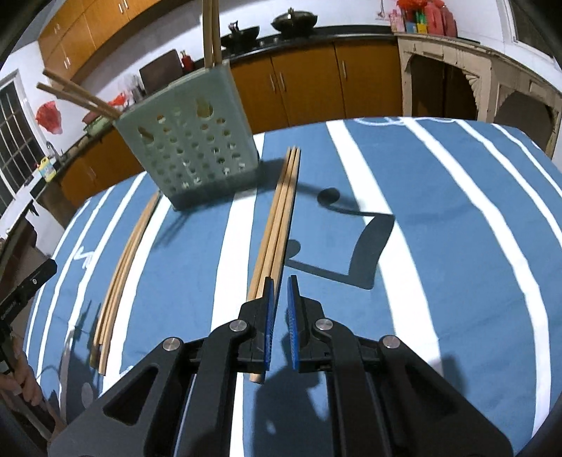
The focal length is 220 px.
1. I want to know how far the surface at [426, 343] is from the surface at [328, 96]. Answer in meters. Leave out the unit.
1.416
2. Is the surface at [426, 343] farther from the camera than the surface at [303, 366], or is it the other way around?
surface at [426, 343]
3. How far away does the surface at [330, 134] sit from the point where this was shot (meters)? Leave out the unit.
0.302
